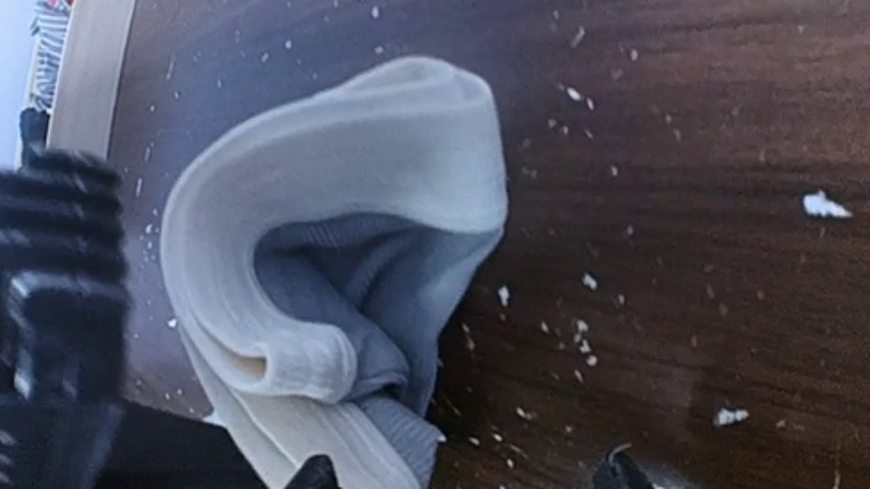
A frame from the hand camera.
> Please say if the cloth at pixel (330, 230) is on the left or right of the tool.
left
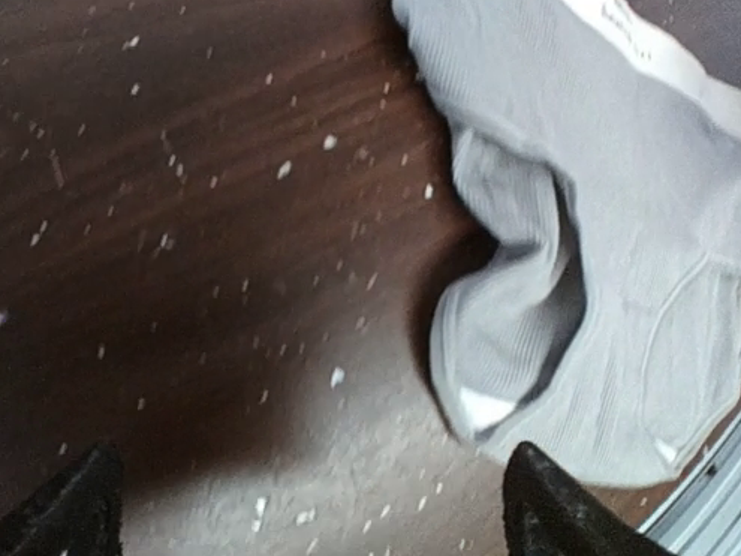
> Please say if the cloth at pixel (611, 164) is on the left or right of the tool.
right
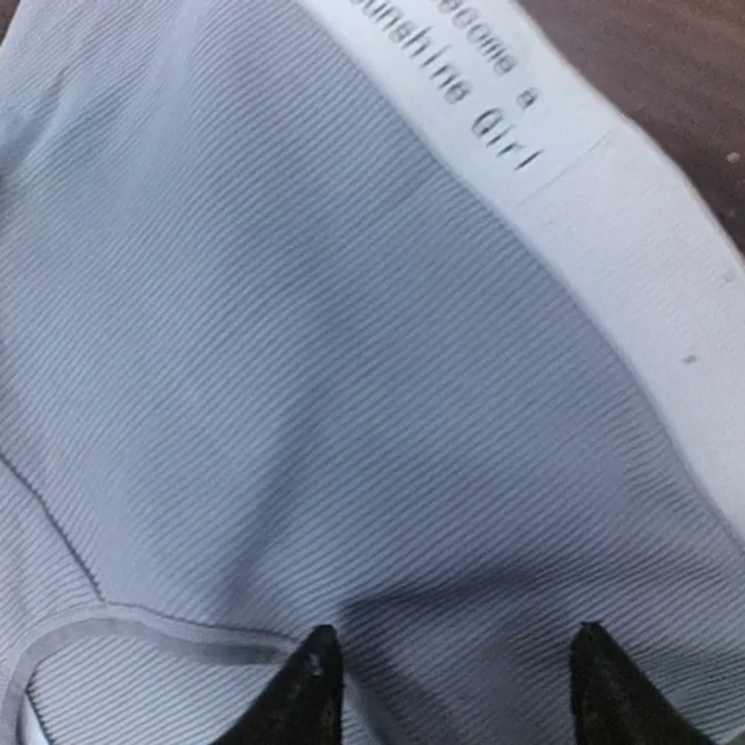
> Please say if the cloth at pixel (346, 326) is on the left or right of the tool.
left
